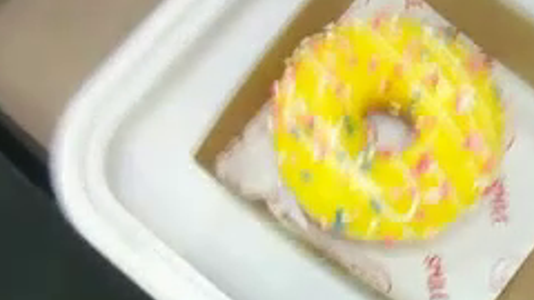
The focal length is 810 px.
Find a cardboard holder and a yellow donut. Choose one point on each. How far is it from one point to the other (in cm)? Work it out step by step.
Cardboard holder: at (503, 32), depth ~ 33.3 cm
Yellow donut: at (394, 65), depth ~ 32.5 cm
Difference across the image ~ 4.9 cm
Depth difference = 33.3 - 32.5 = 0.8 cm
Straight-line distance = sqrt(difference across the image**2 + depth difference**2) = sqrt(4.9**2 + 0.8**2) = 5.0 cm
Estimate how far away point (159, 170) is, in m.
0.332
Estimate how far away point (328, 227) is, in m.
0.322
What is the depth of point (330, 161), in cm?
31.9
